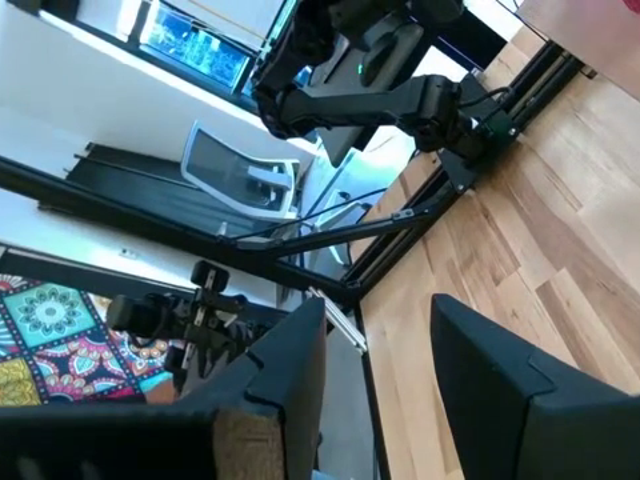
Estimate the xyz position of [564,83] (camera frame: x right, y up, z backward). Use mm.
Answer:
(331, 212, -568)

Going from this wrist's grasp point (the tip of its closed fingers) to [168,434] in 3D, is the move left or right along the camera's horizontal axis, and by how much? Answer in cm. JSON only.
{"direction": "left", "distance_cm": 2.7}

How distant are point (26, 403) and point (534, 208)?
2107 mm

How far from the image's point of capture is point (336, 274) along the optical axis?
2.834 ft

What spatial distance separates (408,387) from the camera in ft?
2.08

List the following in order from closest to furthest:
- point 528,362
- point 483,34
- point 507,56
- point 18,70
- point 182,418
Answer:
point 182,418 → point 528,362 → point 507,56 → point 483,34 → point 18,70

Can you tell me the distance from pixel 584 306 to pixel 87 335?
7.275 feet

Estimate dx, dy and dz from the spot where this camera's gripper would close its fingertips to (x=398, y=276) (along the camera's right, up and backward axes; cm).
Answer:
(12.3, -4.6, -64.8)

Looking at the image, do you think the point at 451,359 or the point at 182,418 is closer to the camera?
the point at 182,418

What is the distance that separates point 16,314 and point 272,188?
1408 millimetres

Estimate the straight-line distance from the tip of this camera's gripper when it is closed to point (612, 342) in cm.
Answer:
40.9

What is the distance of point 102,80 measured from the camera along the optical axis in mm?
3396

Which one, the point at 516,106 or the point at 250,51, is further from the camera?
the point at 250,51

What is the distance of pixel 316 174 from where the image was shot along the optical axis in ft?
12.33

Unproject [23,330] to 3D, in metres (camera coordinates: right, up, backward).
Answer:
(-1.364, -0.415, -2.033)

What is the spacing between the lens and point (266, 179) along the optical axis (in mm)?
2573

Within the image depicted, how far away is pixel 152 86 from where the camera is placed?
3457mm

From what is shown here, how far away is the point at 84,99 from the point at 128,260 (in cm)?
146.5

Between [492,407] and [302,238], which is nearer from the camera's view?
[492,407]

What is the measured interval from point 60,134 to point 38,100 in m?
0.28

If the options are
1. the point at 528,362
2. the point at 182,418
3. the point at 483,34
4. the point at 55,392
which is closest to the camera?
the point at 182,418

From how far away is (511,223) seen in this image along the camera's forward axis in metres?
0.57

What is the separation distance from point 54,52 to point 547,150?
148.07 inches

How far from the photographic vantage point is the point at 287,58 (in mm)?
547

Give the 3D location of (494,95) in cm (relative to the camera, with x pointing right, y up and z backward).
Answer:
(26.5, 22.0, -64.7)

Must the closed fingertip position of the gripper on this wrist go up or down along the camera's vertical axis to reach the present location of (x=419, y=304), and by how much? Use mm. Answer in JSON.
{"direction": "down", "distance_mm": 84}

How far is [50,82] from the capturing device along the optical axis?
3359 millimetres
